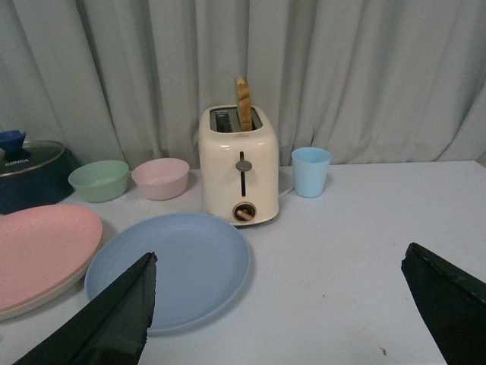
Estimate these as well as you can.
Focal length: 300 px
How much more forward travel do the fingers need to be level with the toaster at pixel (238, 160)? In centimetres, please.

About 34.3 cm

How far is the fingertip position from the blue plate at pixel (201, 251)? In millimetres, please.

About 396 mm

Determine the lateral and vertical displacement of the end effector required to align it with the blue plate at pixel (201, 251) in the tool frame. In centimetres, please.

Left by 7.5 cm, down by 26.1 cm

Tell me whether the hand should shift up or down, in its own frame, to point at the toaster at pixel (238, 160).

Down

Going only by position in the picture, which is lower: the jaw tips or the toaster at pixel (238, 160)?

The jaw tips

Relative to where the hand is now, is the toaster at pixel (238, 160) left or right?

Left

